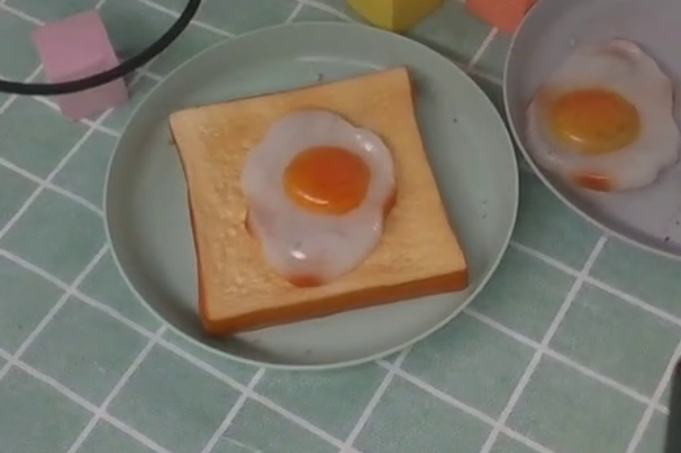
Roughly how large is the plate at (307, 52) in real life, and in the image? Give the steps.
Physical span ~ 18.7 cm
Opposite edges: (110, 236), (514, 155)
Apparent span = sqrt((514 - 110)**2 + (236 - 155)**2) = 412 px
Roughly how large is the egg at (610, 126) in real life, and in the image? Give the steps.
Physical span ~ 7.1 cm
Opposite edges: (555, 71), (659, 174)
Apparent span = sqrt((659 - 555)**2 + (174 - 71)**2) = 146 px
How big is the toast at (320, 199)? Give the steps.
Physical span ~ 11.0 cm
Opposite edges: (191, 225), (434, 177)
Apparent span = sqrt((434 - 191)**2 + (225 - 177)**2) = 248 px
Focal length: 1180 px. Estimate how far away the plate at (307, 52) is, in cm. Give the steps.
Depth = focal length * physical span / apparent span = 1180 * 18.7 / 412 = 53.6 cm
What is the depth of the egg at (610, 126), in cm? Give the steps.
Depth = focal length * physical span / apparent span = 1180 * 7.1 / 146 = 57.4 cm
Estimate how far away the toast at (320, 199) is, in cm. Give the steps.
Depth = focal length * physical span / apparent span = 1180 * 11.0 / 248 = 52.3 cm
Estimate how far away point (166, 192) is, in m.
0.561
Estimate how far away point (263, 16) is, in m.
0.630
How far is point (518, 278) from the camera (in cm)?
52.1
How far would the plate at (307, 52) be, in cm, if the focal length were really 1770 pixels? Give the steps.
Depth = focal length * physical span / apparent span = 1770 * 18.7 / 412 = 80.3 cm
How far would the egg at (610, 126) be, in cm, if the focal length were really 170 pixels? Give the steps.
Depth = focal length * physical span / apparent span = 170 * 7.1 / 146 = 8.3 cm
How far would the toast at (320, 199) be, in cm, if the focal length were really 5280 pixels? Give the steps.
Depth = focal length * physical span / apparent span = 5280 * 11.0 / 248 = 234.2 cm
